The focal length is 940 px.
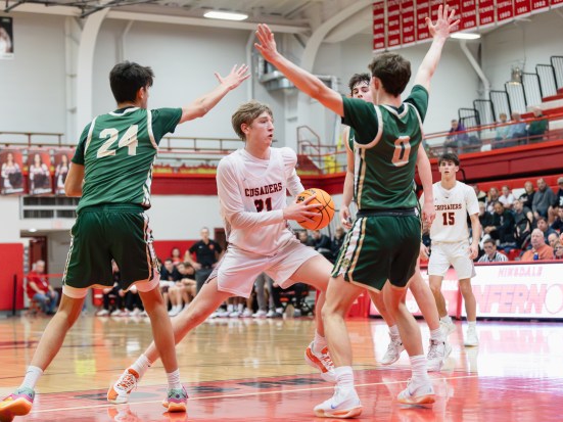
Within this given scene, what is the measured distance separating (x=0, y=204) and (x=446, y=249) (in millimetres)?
18413

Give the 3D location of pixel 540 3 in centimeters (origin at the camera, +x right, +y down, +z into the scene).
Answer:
(613, -492, 2233)

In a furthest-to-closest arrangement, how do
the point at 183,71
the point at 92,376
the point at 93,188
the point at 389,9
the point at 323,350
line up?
1. the point at 183,71
2. the point at 389,9
3. the point at 92,376
4. the point at 323,350
5. the point at 93,188

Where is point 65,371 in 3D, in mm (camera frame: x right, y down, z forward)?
(-1976, 1470, 8638)

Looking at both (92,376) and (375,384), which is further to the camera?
(92,376)

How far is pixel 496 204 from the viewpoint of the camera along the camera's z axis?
19176 mm

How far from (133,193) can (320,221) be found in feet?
4.02

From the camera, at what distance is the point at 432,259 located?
10566 mm

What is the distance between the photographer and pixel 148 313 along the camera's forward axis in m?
5.79

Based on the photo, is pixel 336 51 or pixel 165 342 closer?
pixel 165 342

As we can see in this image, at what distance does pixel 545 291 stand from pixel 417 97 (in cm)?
998

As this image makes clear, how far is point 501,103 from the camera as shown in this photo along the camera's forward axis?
101ft

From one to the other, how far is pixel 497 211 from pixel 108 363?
11521 millimetres

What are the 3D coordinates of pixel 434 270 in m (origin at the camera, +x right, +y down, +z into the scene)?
(1.69, 0.65, 10.39)

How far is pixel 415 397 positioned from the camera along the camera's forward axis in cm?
573

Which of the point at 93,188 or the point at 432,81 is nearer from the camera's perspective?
the point at 93,188

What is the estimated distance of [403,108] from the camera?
5.48 meters

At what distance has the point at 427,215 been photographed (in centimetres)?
622

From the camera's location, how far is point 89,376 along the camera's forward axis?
8.14 metres

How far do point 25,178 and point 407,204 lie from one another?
2218 cm

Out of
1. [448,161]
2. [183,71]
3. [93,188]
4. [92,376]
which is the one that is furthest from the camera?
[183,71]

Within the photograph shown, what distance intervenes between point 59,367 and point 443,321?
4188 millimetres

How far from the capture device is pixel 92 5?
1089 inches
